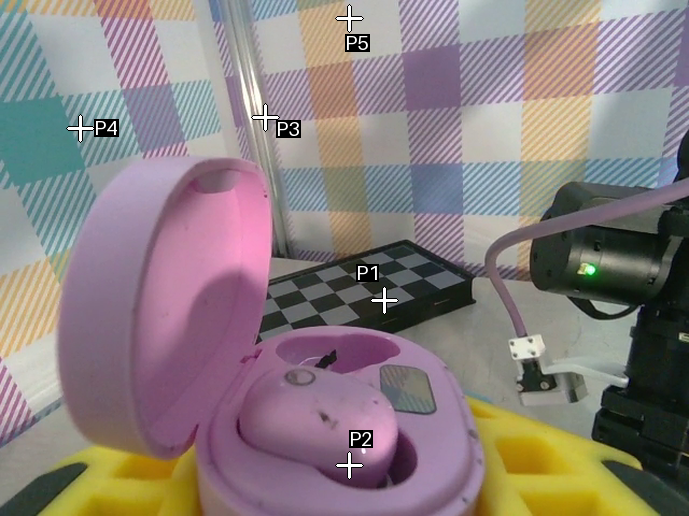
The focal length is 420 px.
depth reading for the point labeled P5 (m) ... 0.670
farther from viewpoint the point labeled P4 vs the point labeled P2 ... point labeled P4
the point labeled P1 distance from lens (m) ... 0.553
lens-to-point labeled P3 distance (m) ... 0.806
